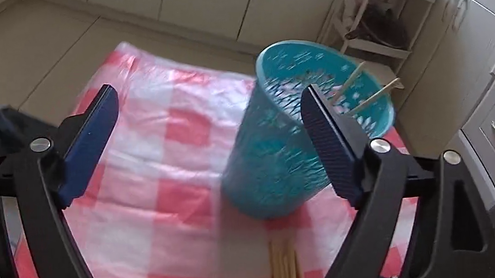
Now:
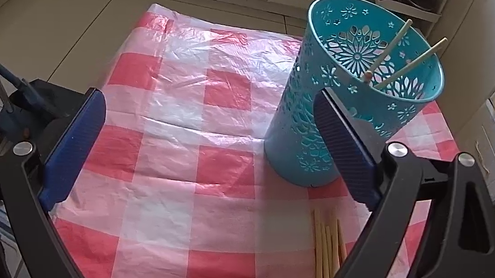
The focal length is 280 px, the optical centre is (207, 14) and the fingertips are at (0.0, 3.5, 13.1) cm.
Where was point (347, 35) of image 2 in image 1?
[301, 78]
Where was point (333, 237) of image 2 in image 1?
[290, 267]
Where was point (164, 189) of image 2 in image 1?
[124, 216]
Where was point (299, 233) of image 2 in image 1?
[256, 261]
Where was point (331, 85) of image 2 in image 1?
[275, 126]
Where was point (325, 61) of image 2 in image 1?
[269, 106]
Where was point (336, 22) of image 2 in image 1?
[289, 67]
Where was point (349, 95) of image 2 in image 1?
[293, 135]
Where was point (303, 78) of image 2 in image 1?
[255, 117]
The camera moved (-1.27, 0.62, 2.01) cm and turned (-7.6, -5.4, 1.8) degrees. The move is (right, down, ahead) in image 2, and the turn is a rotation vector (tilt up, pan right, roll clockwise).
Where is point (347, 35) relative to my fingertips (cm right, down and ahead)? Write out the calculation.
Same point in image 1: (301, 78)
Lens distortion: too large to triangulate
Depth by eye ≈ 25.4 cm
Right of the camera ≈ 13.9 cm
Down from the camera ≈ 2.1 cm
Offset = (right, down, depth) − fingertips = (13.9, 2.1, 25.4) − (0.0, 3.5, 13.1) = (13.9, -1.4, 12.3) cm
Between the fingers? no
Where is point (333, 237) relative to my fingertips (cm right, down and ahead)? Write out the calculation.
Same point in image 1: (290, 267)
Lens distortion: too large to triangulate
Depth by eye ≈ 18.0 cm
Right of the camera ≈ 11.9 cm
Down from the camera ≈ 21.2 cm
Offset = (right, down, depth) − fingertips = (11.9, 21.2, 18.0) − (0.0, 3.5, 13.1) = (11.9, 17.7, 4.9) cm
Between the fingers? no
